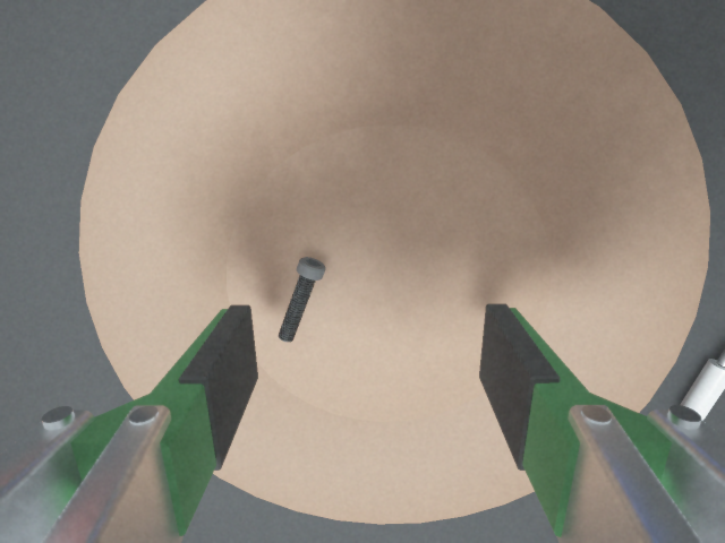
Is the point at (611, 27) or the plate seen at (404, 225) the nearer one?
The point at (611, 27)

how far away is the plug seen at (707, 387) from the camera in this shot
Roughly 162 mm

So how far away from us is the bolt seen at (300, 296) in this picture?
Roughly 147 mm

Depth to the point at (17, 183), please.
Roughly 146 mm

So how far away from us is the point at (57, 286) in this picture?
Roughly 160 mm

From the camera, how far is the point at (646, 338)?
Roughly 147 mm

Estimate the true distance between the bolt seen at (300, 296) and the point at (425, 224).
Roughly 48 mm

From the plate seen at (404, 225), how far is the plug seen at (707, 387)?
Roughly 130 mm

